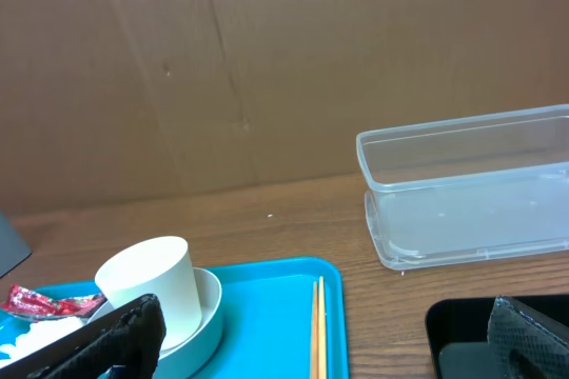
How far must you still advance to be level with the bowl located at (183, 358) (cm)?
about 12 centimeters
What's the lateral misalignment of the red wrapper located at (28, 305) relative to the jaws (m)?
0.32 meters to the left
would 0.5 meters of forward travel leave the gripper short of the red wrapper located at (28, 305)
no
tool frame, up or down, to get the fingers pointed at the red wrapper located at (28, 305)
down
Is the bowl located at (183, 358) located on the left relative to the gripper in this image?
yes
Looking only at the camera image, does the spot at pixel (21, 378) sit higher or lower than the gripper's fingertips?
lower
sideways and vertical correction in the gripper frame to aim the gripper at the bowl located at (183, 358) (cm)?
11 centimeters to the left, then 16 centimeters down
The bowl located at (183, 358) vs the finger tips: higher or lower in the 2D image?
lower
